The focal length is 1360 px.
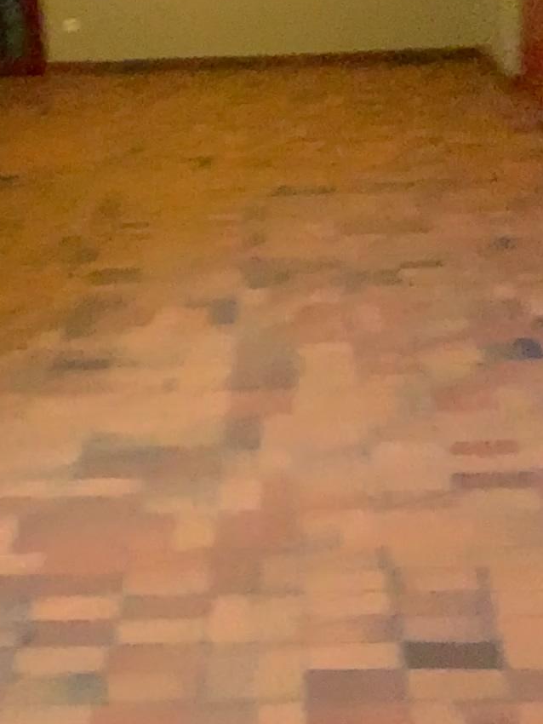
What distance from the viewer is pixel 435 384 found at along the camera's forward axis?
163 inches

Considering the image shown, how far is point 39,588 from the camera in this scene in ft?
10.0

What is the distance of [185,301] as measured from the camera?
4.97 metres

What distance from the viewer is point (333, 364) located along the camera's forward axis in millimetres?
4328

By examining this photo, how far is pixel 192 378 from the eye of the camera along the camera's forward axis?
167 inches

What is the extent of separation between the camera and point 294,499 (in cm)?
343
